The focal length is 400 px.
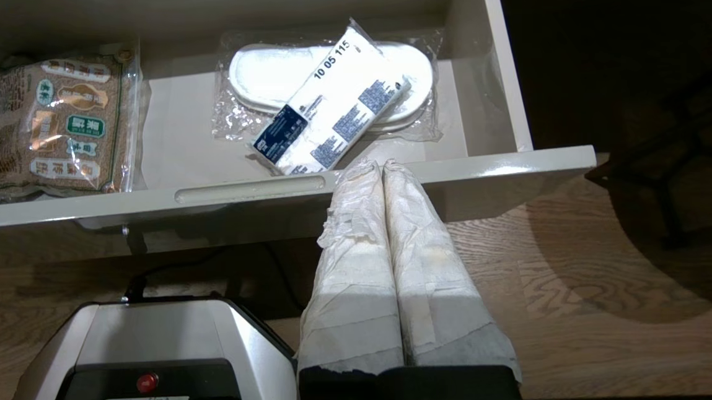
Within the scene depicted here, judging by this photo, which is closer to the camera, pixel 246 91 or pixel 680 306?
pixel 246 91

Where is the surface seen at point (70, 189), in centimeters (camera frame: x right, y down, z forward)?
(-36.1, -1.3, 49.1)

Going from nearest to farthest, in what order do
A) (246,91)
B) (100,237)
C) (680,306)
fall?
1. (100,237)
2. (246,91)
3. (680,306)

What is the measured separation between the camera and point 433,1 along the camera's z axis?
528mm

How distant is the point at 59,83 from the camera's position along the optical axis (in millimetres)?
496

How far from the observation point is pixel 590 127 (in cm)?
89.7

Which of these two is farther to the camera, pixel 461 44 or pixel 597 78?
pixel 597 78

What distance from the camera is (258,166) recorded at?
51.8 cm

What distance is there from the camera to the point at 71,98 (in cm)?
49.8

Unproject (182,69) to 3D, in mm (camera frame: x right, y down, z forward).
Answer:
(-242, -182, 548)

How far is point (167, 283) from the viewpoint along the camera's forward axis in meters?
0.845

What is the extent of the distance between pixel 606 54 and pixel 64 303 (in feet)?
4.396

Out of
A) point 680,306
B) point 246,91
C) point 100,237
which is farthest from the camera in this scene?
point 680,306

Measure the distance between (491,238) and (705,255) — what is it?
1.579 feet

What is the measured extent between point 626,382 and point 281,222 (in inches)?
33.26

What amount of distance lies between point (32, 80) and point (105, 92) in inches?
3.19

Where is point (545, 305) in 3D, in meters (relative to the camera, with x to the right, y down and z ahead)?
(0.392, 0.219, 0.824)

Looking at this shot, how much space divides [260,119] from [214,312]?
31.4 centimetres

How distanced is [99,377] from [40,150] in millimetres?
408

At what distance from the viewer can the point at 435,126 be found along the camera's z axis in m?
0.518

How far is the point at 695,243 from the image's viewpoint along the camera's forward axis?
787 mm

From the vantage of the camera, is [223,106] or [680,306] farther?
[680,306]

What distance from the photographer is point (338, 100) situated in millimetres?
459
